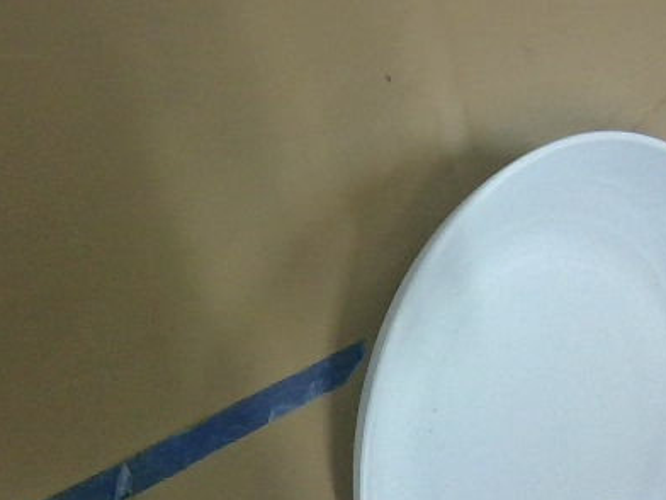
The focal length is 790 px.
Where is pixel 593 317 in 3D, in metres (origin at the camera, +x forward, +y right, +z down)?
(0.289, 0.094, 0.024)

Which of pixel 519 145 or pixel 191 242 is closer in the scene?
pixel 191 242

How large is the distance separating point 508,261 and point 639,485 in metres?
0.111

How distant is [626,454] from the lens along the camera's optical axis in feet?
0.988

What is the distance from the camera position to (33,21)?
18.6cm

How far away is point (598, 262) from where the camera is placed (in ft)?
0.944

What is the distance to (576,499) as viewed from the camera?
0.287m

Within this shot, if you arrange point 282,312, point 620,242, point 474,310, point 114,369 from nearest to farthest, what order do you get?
point 114,369
point 282,312
point 474,310
point 620,242

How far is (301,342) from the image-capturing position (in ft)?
0.746

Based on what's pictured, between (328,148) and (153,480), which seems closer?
(153,480)

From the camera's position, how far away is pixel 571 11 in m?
0.282

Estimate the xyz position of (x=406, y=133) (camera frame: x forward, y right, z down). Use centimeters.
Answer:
(24.5, 2.3, -3.6)

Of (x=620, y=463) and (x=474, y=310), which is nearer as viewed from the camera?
(x=474, y=310)

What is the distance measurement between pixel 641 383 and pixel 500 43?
0.140 metres

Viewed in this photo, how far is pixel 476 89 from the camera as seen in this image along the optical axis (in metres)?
0.259

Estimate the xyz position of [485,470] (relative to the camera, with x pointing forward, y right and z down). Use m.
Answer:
(0.263, 0.050, 0.073)

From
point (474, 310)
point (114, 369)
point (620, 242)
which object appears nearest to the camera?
point (114, 369)

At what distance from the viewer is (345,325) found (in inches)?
9.27

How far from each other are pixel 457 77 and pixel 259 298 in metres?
0.098

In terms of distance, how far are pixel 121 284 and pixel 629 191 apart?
0.588 ft

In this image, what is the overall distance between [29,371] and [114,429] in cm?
2.7

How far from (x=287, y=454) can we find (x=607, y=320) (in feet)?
0.444

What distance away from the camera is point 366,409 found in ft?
0.686
